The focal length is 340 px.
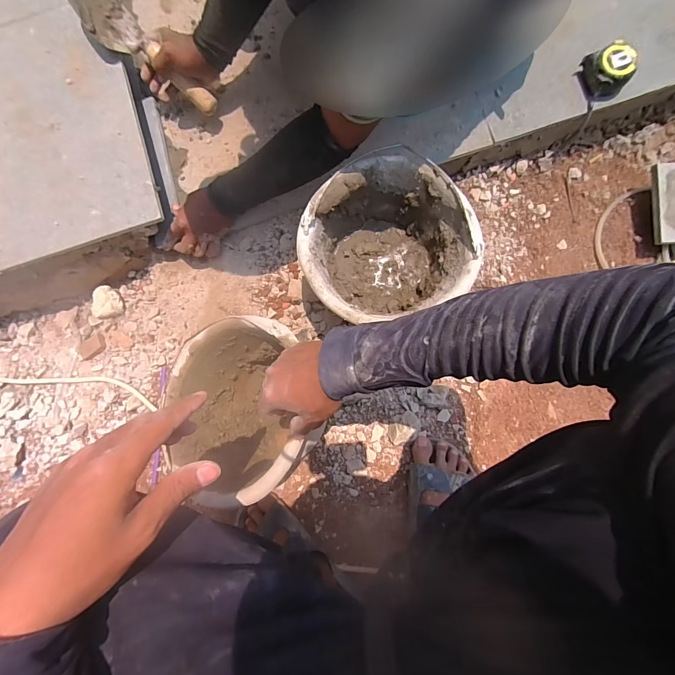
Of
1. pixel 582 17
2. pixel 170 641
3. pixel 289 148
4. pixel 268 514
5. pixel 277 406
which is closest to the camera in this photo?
pixel 170 641

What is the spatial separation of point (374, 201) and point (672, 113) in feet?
2.264

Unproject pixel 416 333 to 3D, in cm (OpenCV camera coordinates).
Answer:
(6.2, -0.3, 26.7)

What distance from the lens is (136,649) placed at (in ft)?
0.745

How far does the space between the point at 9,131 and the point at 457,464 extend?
3.192 feet

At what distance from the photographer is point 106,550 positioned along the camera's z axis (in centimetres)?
19.1

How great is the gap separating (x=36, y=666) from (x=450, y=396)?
578mm

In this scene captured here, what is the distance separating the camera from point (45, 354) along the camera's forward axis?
2.398 feet

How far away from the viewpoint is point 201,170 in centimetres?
66.6

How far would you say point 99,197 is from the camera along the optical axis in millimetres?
580

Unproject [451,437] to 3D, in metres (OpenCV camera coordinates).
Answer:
(0.199, 0.176, 0.595)

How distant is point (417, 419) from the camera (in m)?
0.590

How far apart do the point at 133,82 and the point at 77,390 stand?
637 mm

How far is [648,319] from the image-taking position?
0.583 feet

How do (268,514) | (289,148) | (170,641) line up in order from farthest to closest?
(268,514), (289,148), (170,641)

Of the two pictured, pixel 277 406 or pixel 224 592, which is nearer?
pixel 224 592

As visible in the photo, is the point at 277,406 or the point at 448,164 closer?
the point at 277,406

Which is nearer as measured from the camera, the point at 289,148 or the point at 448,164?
the point at 289,148

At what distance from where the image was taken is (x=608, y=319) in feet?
0.621

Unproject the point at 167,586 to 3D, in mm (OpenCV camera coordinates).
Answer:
(-121, 178, 241)

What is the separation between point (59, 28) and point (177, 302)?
0.530 meters

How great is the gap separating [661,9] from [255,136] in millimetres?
801

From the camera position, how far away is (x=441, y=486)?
52.7 cm
